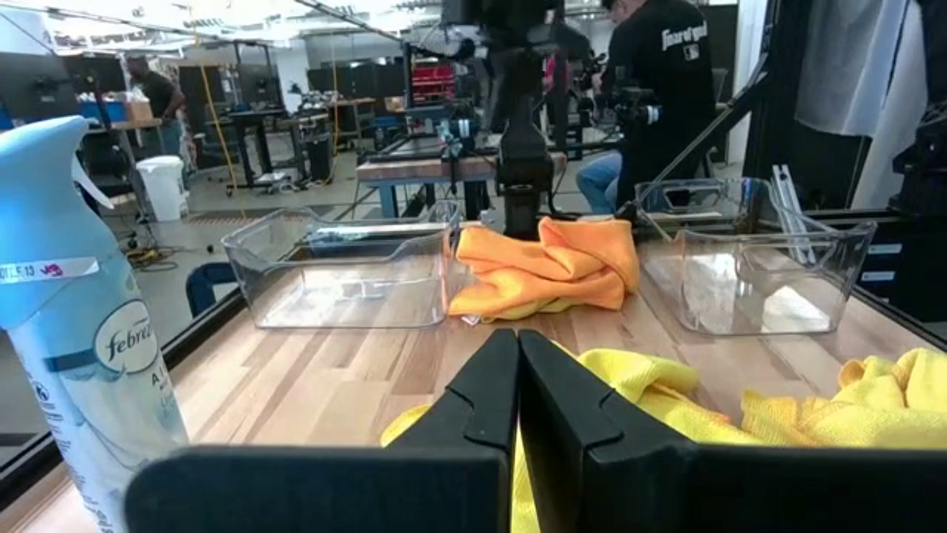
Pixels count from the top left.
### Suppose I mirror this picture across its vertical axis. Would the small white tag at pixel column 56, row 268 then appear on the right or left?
Right.

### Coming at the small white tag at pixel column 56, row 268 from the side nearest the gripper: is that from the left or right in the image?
Right.

